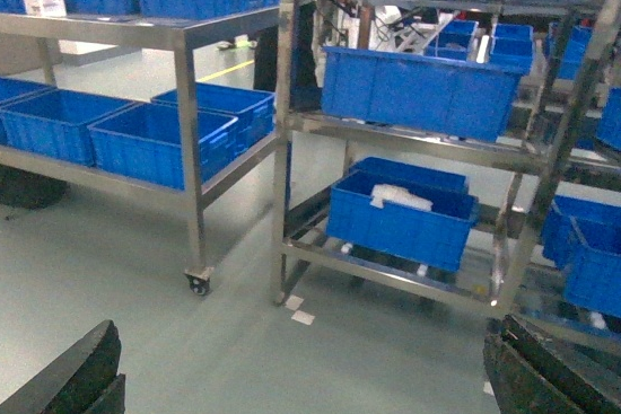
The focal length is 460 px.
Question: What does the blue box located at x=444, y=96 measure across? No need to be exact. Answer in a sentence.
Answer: The blue box located at x=444, y=96 is roughly 17 cm across.

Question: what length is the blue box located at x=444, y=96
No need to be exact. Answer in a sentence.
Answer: Based on the photo, the length of the blue box located at x=444, y=96 is estimated at 45 cm.

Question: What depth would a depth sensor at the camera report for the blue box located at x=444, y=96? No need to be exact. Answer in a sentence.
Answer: From the viewpoint of this photo, the blue box located at x=444, y=96 is 110 cm away.

